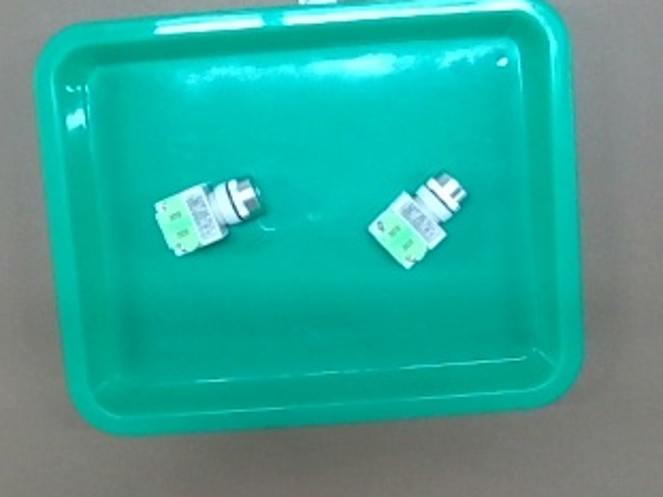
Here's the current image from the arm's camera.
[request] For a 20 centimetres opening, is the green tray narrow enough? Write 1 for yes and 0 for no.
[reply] 0
